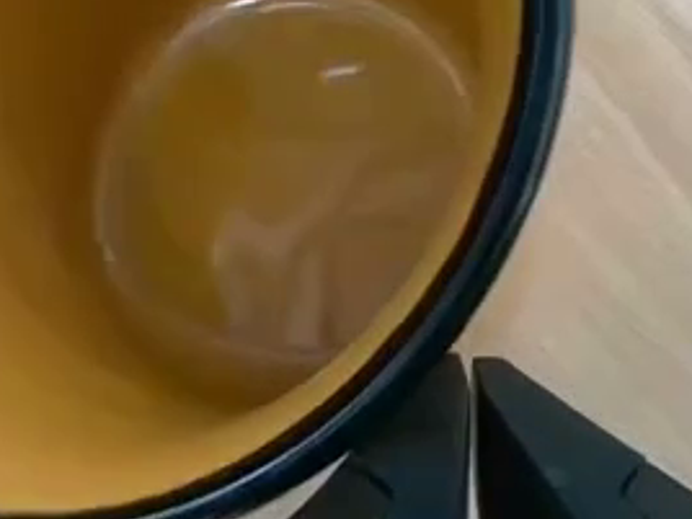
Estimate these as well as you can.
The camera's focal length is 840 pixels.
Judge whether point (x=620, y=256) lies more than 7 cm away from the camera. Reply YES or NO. YES.
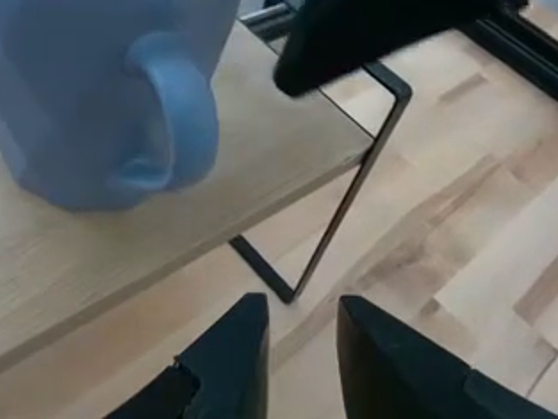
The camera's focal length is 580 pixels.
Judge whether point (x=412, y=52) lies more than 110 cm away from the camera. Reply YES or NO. NO.
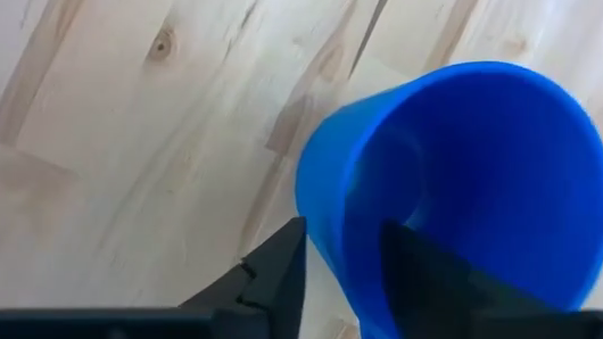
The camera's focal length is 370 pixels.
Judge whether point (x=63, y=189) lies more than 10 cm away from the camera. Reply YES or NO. YES.
